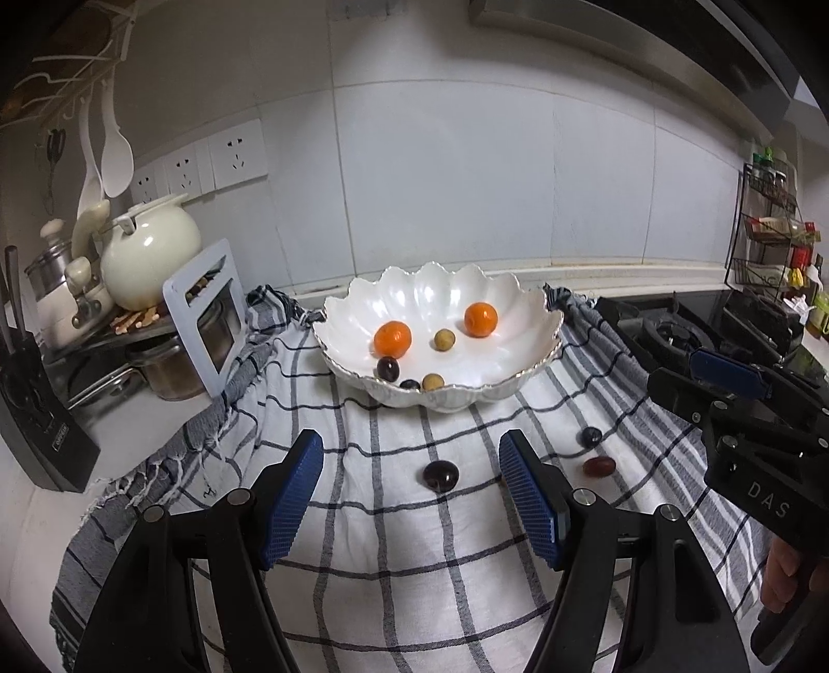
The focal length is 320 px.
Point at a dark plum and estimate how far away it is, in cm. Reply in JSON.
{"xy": [441, 475], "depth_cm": 23.8}
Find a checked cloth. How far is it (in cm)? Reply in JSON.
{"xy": [363, 544], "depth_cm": 20.7}
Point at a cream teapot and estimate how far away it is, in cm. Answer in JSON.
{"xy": [151, 249], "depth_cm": 26.6}
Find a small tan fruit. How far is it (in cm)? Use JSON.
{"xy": [444, 340], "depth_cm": 38.4}
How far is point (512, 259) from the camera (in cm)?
50.8
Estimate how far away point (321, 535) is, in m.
0.22
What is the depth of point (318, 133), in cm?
35.3
